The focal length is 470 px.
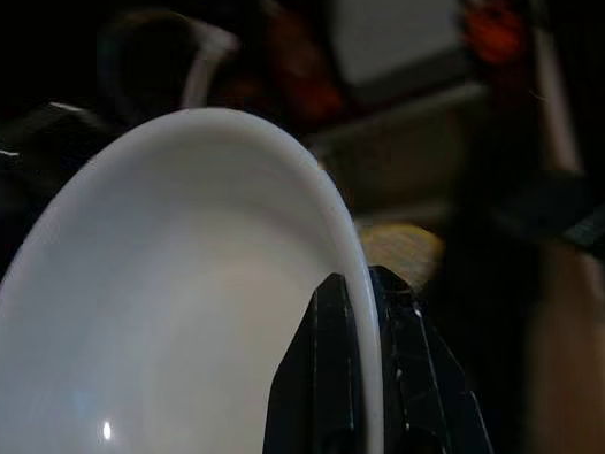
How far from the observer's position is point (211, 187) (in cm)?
13.7

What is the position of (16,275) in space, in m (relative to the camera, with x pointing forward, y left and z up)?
(0.149, 0.090, -0.015)

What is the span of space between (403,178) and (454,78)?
0.203m

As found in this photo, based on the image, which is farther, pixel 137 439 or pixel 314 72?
pixel 314 72

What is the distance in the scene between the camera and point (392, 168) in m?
0.878

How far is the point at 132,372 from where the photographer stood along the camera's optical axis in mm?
156

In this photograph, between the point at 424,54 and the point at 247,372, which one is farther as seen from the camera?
the point at 424,54

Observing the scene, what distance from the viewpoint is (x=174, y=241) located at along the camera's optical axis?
15.2 centimetres

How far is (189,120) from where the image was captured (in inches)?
4.74

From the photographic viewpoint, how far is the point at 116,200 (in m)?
0.146

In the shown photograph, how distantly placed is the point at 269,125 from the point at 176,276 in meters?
0.072

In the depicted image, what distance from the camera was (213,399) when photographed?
0.139 m

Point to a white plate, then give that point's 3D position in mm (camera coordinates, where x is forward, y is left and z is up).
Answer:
[168, 329], at (154, 44, -34)

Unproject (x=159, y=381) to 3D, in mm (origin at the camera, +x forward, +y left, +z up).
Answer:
(152, 46, -50)

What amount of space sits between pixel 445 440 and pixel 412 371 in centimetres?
1.2

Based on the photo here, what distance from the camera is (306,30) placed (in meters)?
0.911

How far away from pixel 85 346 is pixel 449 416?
0.133 m

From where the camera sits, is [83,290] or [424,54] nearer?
[83,290]
